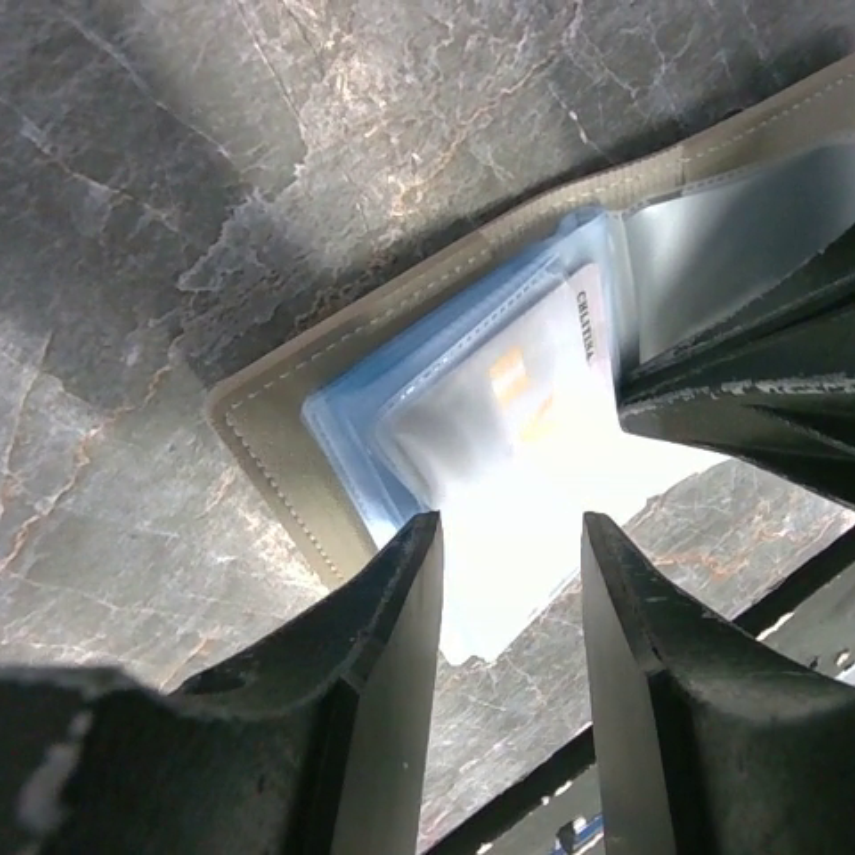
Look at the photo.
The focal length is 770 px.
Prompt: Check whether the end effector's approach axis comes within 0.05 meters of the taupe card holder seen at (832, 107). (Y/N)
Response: N

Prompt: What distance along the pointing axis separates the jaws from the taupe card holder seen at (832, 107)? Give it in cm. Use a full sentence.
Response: Measured along the approach axis, the fingertips are short of the taupe card holder seen at (832, 107) by 8 centimeters.

